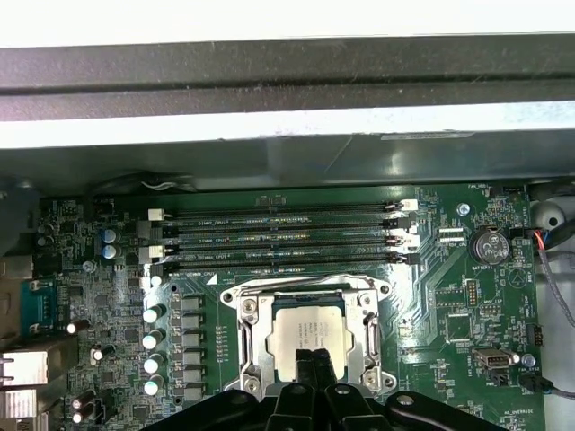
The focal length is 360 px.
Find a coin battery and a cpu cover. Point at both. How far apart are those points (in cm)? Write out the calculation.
Coin battery: at (490, 245), depth ≈ 21.3 cm
Cpu cover: at (245, 332), depth ≈ 20.7 cm
Offset across the image ≈ 15.5 cm
Depth offset = 21.3 − 20.7 = 0.6 cm
Distance = √(offset across the image² + depth offset²) = √(15.5² + 0.6²) = 15.5 cm
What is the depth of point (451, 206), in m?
0.22
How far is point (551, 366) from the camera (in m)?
0.23
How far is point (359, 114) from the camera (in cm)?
6.8
